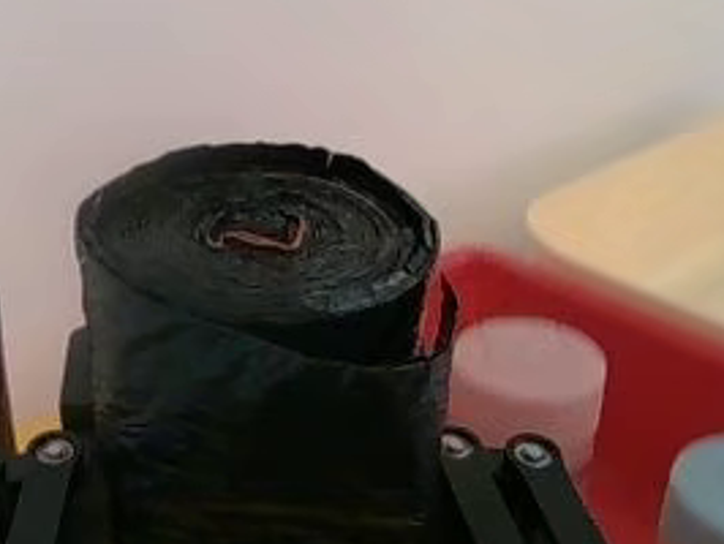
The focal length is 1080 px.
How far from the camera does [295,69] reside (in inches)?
18.78

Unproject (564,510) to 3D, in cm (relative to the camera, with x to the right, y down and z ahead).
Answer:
(2.7, 3.2, 14.9)

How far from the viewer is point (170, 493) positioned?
0.138 metres

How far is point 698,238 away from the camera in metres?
0.616

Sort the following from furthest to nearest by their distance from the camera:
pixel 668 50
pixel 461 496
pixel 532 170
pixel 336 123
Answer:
1. pixel 668 50
2. pixel 532 170
3. pixel 336 123
4. pixel 461 496

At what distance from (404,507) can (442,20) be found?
1.390 feet

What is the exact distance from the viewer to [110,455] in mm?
143

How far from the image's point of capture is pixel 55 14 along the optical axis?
385 millimetres

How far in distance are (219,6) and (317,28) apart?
0.057m

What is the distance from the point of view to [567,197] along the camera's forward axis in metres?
0.514

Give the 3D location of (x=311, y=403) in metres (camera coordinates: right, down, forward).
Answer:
(-0.006, 0.016, 0.127)

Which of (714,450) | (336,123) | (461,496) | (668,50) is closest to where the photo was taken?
(461,496)

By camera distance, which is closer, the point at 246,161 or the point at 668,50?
the point at 246,161

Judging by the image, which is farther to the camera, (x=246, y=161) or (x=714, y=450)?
(x=714, y=450)

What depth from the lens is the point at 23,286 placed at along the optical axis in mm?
414

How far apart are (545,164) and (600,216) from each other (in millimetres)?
104

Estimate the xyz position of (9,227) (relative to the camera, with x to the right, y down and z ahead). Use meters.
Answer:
(-0.136, -0.017, 0.401)

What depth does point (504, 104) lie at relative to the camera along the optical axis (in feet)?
1.944

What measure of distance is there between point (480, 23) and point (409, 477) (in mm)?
446

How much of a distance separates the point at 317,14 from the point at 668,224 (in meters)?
0.232

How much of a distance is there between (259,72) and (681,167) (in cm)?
24.7

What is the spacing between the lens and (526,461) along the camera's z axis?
0.514 feet
